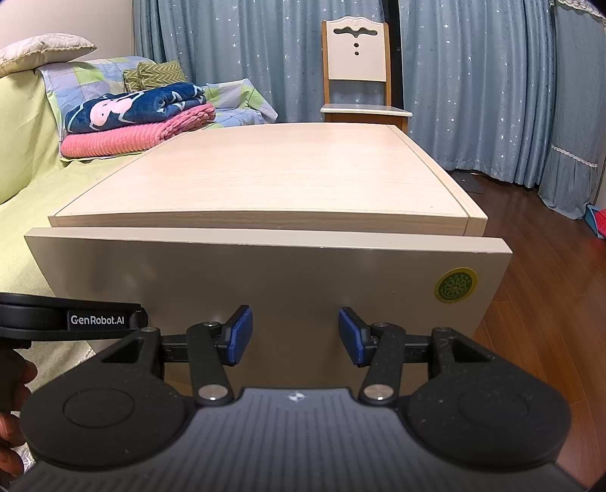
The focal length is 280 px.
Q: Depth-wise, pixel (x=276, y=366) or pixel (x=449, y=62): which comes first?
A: pixel (x=276, y=366)
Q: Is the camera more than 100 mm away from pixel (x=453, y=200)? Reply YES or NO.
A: YES
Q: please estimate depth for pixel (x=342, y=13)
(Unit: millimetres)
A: about 1202 mm
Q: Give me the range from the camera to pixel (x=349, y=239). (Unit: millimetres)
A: about 135 mm
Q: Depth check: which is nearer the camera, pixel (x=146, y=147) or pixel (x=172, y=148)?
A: pixel (x=172, y=148)
